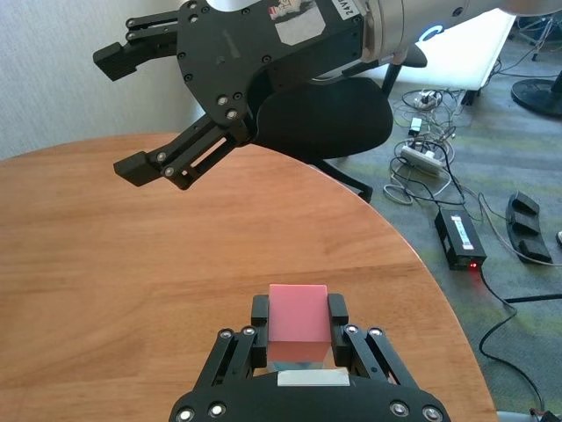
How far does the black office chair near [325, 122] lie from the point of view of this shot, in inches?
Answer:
approx. 41.9 in
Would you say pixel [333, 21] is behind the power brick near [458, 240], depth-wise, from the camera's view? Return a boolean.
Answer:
false
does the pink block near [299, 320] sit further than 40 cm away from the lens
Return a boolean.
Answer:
false
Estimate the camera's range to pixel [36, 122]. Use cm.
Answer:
approx. 55.8 cm
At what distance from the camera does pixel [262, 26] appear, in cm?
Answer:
approx. 18.1 cm
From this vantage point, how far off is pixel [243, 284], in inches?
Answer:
approx. 11.5 in
